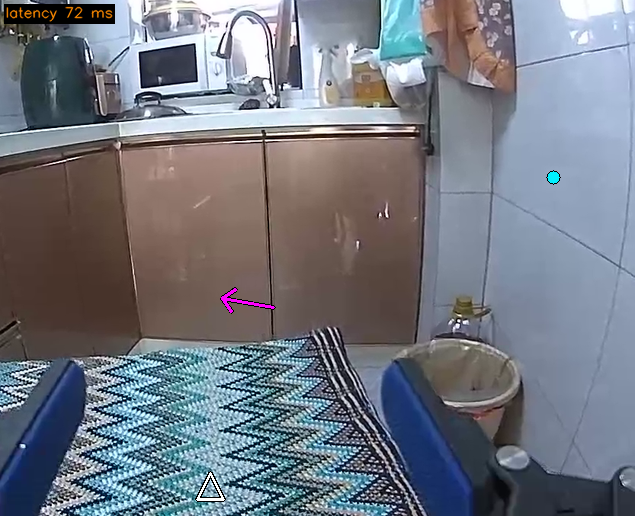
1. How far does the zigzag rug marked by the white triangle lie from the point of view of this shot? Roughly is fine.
40 centimetres
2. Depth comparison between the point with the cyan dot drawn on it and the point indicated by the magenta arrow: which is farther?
The point indicated by the magenta arrow
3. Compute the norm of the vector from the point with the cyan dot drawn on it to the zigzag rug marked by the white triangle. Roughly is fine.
75 centimetres
